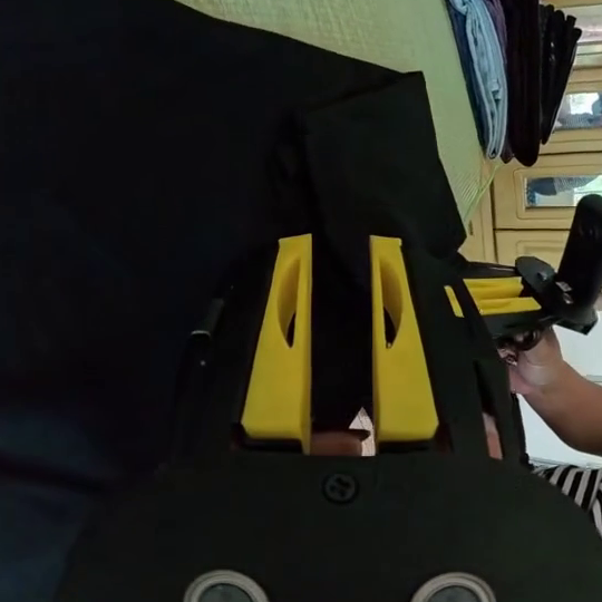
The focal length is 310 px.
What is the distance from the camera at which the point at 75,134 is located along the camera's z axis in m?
0.10

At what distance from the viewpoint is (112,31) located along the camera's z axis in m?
0.09

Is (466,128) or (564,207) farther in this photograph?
(564,207)

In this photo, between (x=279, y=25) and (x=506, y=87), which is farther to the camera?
(x=506, y=87)

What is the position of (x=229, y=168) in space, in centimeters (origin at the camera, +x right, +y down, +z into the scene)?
(-3.9, -6.7, 15.2)

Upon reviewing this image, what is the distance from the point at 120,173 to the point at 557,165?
165.5cm

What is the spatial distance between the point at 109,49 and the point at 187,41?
0.04m

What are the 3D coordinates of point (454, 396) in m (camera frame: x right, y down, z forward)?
(0.036, 0.024, 0.068)

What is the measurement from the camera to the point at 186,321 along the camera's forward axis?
0.15m

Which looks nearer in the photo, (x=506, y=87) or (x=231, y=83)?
(x=231, y=83)

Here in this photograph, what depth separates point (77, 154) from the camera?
0.323ft

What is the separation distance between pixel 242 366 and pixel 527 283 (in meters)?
0.21

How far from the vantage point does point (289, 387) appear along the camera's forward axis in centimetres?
7.6

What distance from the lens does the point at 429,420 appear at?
65mm

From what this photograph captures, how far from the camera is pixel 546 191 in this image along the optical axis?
1143 millimetres

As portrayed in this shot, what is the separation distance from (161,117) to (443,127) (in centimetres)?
39.3

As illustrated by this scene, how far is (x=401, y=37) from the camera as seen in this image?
0.27 meters

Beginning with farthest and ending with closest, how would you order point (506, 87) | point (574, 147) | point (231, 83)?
point (574, 147) > point (506, 87) > point (231, 83)

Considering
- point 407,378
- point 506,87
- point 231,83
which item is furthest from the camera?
point 506,87

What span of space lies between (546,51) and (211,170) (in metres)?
1.05

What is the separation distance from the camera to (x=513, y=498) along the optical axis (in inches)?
1.74

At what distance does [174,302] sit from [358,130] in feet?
0.57

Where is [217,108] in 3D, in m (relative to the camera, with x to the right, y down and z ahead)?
(-0.046, -0.096, 0.139)
